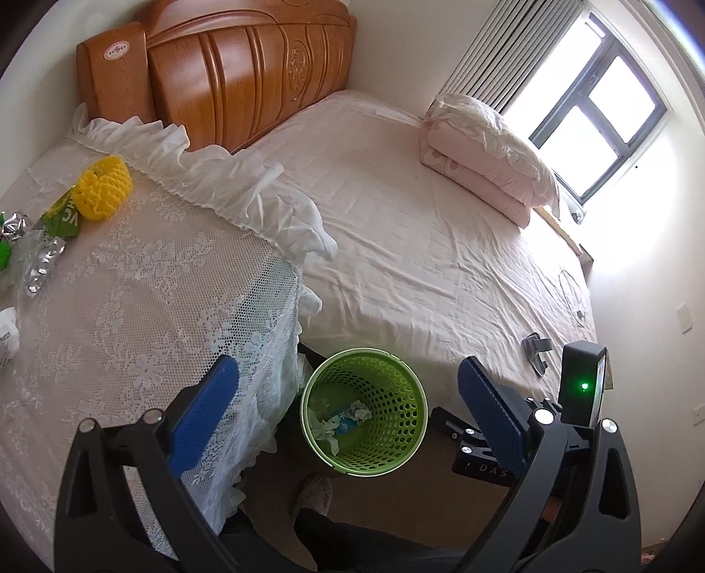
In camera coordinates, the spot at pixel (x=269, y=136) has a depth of 0.849 meters.
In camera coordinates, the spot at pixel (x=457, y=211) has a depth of 0.998 meters.
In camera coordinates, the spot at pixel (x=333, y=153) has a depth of 0.914 meters.
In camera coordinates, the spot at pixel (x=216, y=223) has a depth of 0.254 meters.
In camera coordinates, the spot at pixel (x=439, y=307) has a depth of 0.713 meters.
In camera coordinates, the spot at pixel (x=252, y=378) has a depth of 0.224 meters.
